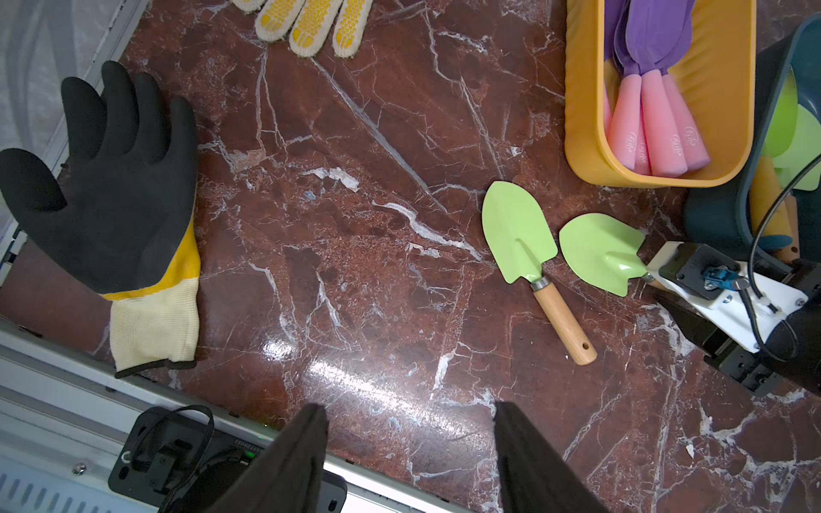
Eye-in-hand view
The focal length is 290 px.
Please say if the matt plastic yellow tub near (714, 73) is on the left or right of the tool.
right
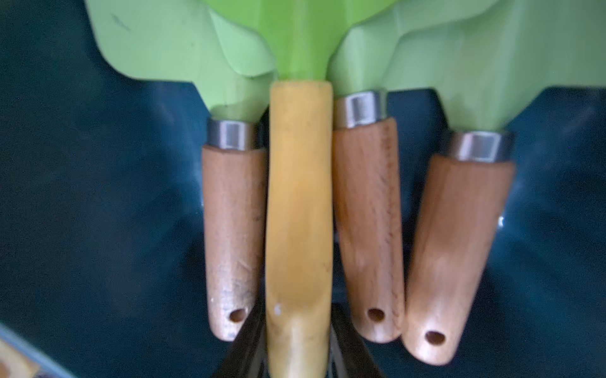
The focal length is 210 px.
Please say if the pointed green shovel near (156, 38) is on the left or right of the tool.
left
